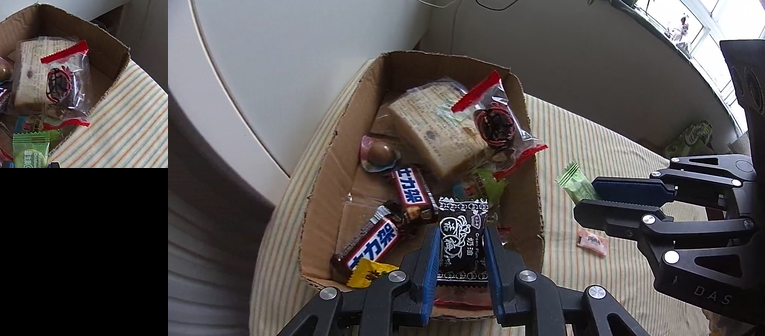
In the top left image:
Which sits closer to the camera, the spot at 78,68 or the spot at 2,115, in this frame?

spot at 78,68

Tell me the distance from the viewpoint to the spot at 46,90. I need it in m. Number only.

0.192

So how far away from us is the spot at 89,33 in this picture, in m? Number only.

0.268

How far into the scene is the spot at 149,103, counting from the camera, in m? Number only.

0.277

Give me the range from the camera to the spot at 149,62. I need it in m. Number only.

0.756

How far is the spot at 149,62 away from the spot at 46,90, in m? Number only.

0.648

